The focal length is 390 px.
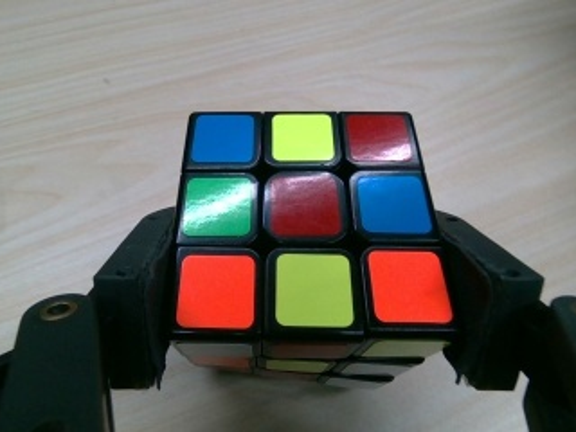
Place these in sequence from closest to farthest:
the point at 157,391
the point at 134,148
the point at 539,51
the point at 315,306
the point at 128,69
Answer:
the point at 315,306 < the point at 157,391 < the point at 134,148 < the point at 128,69 < the point at 539,51

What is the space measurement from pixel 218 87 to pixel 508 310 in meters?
0.175

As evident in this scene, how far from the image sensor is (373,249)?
73 mm

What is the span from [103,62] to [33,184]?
0.278ft

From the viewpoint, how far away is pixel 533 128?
19.4 centimetres

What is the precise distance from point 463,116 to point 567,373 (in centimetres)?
16.7

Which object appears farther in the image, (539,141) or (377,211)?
(539,141)

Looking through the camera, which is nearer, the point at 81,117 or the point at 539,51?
the point at 81,117

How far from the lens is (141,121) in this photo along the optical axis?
0.187 metres

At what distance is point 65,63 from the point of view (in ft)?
0.681

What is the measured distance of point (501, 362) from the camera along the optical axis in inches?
2.65

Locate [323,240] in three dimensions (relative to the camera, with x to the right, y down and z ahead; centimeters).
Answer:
(0.7, 0.5, 7.4)

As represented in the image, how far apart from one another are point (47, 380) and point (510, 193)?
180mm

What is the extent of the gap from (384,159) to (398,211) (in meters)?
0.012

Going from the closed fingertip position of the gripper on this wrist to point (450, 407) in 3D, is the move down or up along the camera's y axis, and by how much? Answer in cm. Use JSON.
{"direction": "down", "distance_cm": 5.4}

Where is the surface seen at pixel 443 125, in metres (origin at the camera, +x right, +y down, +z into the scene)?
(0.075, -0.044, 0.193)

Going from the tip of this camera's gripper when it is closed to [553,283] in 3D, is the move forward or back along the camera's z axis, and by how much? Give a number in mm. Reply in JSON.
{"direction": "forward", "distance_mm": 37}

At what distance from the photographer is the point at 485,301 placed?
0.215 feet

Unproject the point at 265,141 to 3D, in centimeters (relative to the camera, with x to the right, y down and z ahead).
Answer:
(-0.5, -1.7, 8.7)

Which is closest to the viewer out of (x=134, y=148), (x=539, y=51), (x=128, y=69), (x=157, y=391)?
(x=157, y=391)

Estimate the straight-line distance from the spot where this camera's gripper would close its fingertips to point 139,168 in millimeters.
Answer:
95

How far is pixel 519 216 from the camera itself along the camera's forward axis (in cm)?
16.7

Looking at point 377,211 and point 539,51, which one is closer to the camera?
point 377,211

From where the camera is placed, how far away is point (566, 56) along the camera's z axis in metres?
0.225

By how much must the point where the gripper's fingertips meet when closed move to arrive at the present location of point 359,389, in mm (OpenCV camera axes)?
(20, 49, 15)

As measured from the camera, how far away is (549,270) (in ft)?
0.505

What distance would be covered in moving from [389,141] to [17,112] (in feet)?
0.625
